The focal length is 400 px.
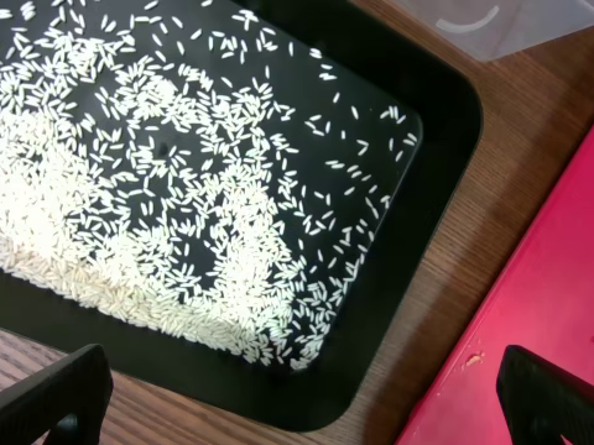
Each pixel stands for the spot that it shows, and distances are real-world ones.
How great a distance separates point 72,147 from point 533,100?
0.257m

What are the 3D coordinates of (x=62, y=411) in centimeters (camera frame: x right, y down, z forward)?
(-4.6, 3.7, 7.8)

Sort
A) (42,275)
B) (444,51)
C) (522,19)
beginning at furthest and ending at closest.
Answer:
(444,51) > (42,275) > (522,19)

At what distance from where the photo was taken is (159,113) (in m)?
0.198

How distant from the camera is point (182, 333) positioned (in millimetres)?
211

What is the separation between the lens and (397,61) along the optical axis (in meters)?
0.189

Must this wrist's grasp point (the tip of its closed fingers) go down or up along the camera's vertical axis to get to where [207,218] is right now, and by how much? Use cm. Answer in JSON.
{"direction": "up", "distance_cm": 3.6}

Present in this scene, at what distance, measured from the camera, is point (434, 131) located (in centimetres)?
21.7

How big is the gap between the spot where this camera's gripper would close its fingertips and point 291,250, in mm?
123

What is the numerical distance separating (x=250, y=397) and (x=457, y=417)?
137 millimetres

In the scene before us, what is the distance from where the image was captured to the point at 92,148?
195 millimetres

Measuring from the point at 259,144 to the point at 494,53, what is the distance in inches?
5.30

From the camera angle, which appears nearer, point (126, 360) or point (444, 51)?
point (126, 360)

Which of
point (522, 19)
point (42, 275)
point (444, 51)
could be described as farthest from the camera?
point (444, 51)

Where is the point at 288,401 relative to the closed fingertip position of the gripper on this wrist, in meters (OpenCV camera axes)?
(-0.006, 0.058, 0.111)

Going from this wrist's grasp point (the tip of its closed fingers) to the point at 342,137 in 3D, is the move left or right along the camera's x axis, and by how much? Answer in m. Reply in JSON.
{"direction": "right", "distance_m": 0.023}

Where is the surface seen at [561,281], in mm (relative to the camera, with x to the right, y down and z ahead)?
(169, 38, 250)

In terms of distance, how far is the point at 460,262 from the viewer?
0.240 meters

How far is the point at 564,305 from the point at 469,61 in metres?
0.166

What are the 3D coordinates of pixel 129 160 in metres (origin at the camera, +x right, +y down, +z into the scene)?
(-0.082, -0.031, 0.198)

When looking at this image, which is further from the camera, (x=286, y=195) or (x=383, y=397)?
(x=383, y=397)

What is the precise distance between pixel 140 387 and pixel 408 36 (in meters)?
0.240

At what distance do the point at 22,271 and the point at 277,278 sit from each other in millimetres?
123

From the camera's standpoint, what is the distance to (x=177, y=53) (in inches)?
7.76

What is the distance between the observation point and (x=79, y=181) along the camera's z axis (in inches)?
7.69

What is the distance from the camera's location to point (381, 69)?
0.203 m

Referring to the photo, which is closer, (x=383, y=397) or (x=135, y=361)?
(x=135, y=361)
